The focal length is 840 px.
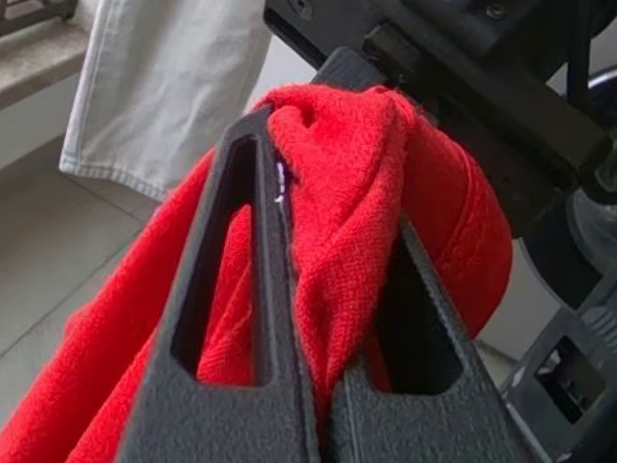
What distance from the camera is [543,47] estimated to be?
0.26 meters

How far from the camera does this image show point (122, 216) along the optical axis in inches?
64.56

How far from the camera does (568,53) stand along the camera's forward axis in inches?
10.56

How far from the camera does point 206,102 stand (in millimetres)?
918

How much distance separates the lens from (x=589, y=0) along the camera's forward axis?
26.1 centimetres

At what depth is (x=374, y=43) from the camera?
0.25 metres

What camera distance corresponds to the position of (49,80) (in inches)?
56.19

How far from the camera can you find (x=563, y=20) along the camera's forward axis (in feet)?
0.85

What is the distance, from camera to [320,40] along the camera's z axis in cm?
28.2
